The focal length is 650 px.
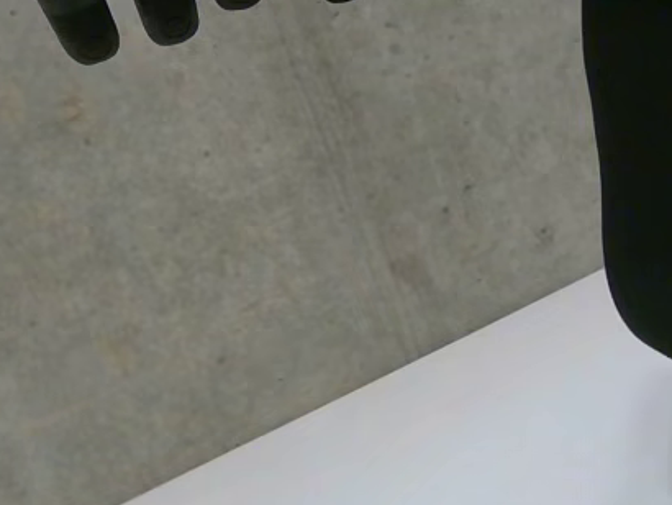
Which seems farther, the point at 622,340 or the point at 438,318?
the point at 438,318

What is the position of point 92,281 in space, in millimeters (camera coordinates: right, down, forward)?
(-256, 30, 688)

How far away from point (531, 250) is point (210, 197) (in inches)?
15.61

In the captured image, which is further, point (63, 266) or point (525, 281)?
point (525, 281)

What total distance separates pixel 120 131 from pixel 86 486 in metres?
0.38

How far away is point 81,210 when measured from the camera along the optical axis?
2.221 feet

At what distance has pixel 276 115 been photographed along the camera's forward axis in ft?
2.33

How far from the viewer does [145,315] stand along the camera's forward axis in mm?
705

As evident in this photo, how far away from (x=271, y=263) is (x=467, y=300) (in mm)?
245

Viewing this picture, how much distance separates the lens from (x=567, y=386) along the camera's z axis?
0.59 m

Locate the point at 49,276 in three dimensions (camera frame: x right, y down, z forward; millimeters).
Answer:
(-297, 24, 678)

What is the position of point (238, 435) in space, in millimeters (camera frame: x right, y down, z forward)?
(-109, 205, 742)

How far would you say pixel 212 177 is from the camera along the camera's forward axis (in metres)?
0.70

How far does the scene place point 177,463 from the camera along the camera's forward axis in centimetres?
73.1

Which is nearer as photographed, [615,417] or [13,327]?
[615,417]

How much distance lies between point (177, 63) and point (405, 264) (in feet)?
1.12

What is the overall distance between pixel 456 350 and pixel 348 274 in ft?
0.51

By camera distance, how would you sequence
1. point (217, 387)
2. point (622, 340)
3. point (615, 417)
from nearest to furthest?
point (615, 417) < point (622, 340) < point (217, 387)

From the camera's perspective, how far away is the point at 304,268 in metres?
0.74

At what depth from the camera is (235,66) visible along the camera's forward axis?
0.69 meters

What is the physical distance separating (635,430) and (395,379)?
29.8cm

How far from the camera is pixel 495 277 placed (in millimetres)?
792

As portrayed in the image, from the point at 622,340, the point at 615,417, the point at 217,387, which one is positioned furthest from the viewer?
the point at 217,387
